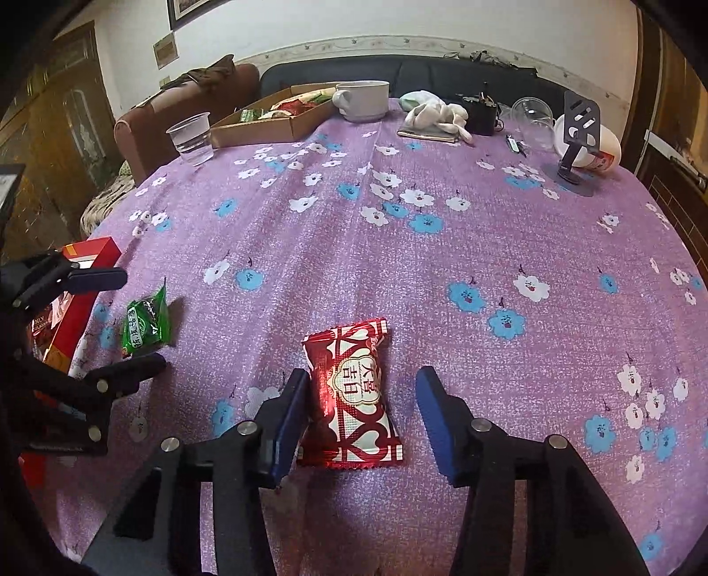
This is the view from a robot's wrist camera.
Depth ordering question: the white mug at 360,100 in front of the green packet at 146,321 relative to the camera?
no

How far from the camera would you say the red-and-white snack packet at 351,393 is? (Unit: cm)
~10.7 cm

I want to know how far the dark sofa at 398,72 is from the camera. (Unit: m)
~0.942 m

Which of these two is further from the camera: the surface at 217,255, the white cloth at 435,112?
the white cloth at 435,112

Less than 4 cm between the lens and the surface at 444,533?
no

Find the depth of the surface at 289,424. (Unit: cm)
~8.0 cm

